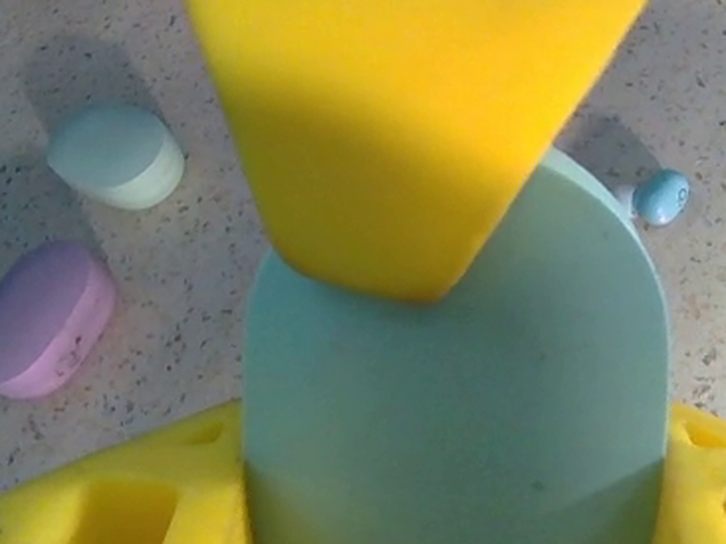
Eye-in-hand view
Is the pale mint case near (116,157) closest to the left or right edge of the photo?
Left.
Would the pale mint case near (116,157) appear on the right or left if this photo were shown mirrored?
Right.
